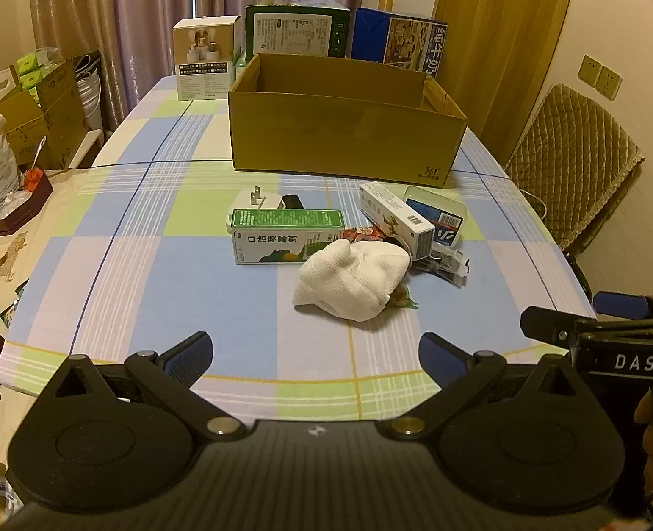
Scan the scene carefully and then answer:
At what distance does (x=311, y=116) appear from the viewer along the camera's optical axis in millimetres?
384

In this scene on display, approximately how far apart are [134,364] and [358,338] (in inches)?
9.94

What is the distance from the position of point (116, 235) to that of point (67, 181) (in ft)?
2.580

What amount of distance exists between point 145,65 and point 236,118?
1381 mm

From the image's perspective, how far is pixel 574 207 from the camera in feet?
2.377

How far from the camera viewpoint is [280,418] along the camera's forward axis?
25.4 cm

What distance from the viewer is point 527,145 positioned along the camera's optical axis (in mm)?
869

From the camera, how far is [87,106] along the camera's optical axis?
1108mm

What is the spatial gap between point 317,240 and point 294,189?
0.487 ft

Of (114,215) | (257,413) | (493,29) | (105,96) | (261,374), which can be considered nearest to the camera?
(257,413)

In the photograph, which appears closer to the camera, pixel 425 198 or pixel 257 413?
pixel 257 413

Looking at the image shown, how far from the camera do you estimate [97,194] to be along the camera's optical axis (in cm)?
39.4

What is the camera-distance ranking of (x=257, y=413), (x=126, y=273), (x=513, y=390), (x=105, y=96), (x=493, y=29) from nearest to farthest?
(x=513, y=390)
(x=257, y=413)
(x=126, y=273)
(x=493, y=29)
(x=105, y=96)

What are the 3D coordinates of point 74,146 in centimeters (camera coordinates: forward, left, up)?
(102.7, 114.7, 53.7)

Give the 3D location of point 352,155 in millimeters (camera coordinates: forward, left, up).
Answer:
(442, -39, 160)

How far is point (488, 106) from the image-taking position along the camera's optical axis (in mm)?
931

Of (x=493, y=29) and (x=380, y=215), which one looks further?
(x=493, y=29)

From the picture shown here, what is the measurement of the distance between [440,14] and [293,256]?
857 millimetres

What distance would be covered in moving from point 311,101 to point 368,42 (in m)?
0.340

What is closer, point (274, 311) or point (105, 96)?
point (274, 311)

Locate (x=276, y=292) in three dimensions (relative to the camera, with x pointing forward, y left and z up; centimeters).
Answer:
(33.4, 5.3, -2.8)

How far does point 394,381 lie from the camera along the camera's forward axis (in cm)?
28.8

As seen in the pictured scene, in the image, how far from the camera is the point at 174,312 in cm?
30.1
